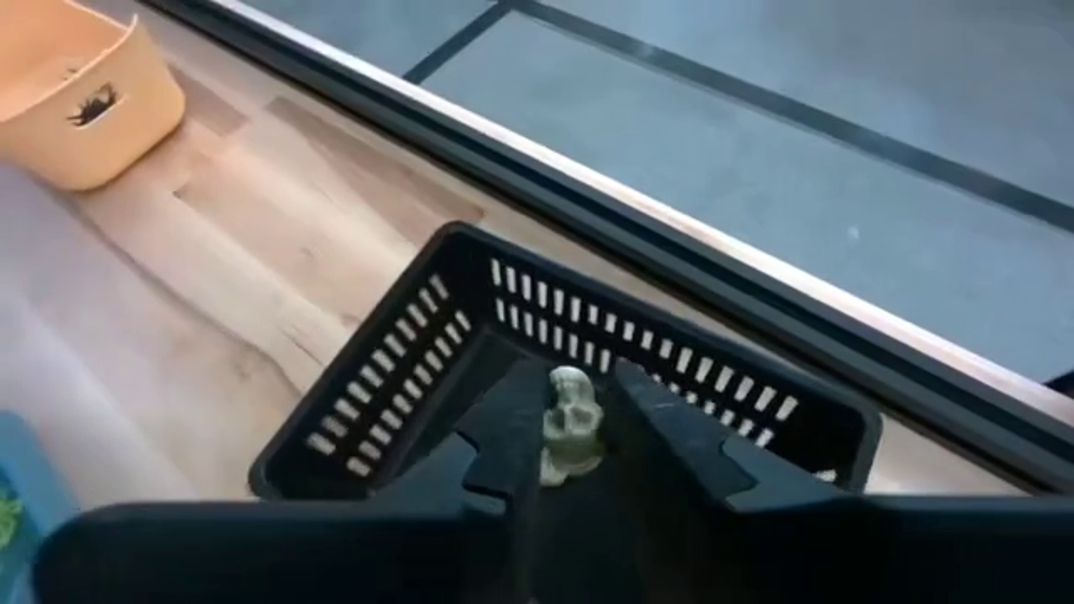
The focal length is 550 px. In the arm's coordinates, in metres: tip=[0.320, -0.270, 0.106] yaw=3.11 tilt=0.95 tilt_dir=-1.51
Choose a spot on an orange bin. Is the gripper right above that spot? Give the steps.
Orange bin: pixel (76, 101)
Where the gripper would land: (601, 510)
Gap right in the image: about -0.249 m
Gap up in the image: about 0.188 m
Image right, in the arm's axes = (cos(yaw), sin(yaw)) = (cos(3.11), sin(3.11)) = (-1.000, 0.032)
Image up, in the arm's axes = (-sin(yaw), cos(yaw)) = (-0.032, -1.000)
Move = gap right * image right + gap up * image up = -0.249 * (-1.000, 0.032) + 0.188 * (-0.032, -1.000) = (0.243, -0.196) m
New position = tip + move = (0.320, -0.270) + (0.243, -0.196) = (0.563, -0.466) m
Distance to move = sqrt(0.243^2 + (-0.196)^2) = 0.312 m
Lined up (within 0.02 m)? 0.312 >= 0.02, so no
